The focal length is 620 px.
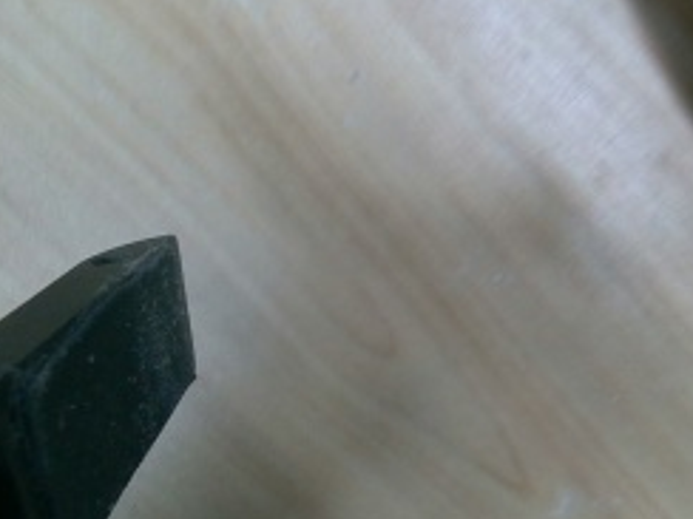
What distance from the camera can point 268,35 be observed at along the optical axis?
0.393 feet

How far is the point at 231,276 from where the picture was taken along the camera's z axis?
13.2 centimetres

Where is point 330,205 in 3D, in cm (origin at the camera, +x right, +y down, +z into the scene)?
(-0.3, -1.1, 12.8)

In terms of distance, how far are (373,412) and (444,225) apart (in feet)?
0.147

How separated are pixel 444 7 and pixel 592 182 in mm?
48

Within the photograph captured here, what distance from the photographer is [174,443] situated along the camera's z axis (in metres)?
0.141

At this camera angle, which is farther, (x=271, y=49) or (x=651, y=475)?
(x=651, y=475)

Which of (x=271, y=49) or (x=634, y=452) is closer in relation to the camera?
(x=271, y=49)

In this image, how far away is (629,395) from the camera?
0.138m

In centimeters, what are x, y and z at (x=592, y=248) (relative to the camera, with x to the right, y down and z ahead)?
(5.4, -0.2, 12.9)

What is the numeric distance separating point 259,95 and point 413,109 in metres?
0.030

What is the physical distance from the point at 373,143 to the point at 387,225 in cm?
1.7

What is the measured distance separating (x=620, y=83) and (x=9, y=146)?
120mm

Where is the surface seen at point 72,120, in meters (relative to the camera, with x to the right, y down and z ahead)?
(-0.051, -0.026, 0.124)

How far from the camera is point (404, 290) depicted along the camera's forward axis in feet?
0.434

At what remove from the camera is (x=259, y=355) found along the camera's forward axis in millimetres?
136

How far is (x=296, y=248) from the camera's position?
5.13 inches

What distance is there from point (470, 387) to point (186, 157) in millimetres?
77

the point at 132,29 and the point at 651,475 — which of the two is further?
the point at 651,475

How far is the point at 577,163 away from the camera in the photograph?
125 mm

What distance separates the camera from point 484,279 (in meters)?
0.131
